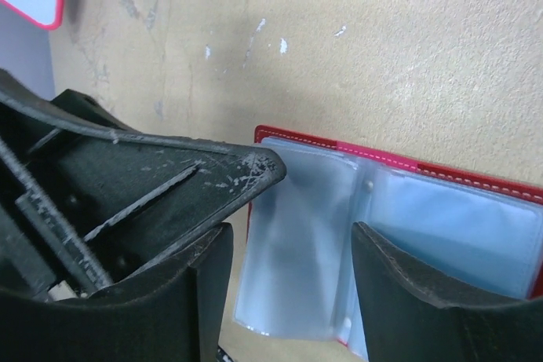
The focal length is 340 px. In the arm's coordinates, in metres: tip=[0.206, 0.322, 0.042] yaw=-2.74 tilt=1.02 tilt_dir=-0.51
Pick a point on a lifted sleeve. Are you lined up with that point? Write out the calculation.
Lifted sleeve: pixel (301, 228)
Going straight down, the gripper lands at: (314, 222)
Offset right in the picture ≈ -0.006 m
Offset up in the picture ≈ -0.004 m
Picture right, in the arm's axes = (cos(yaw), sin(yaw)) = (cos(-2.74), sin(-2.74)) = (-0.920, -0.391)
Picture up, in the arm's axes = (-sin(yaw), cos(yaw)) = (0.391, -0.920)
Move = offset right * picture right + offset up * picture up = -0.006 * (-0.920, -0.391) + (-0.004) * (0.391, -0.920) = (0.004, 0.006) m
Target = tip + move = (0.206, 0.322) + (0.004, 0.006) = (0.210, 0.328) m
Distance to move = sqrt(0.004^2 + 0.006^2) = 0.007 m
Lined up (within 0.02 m)? 0.007 < 0.02, so yes
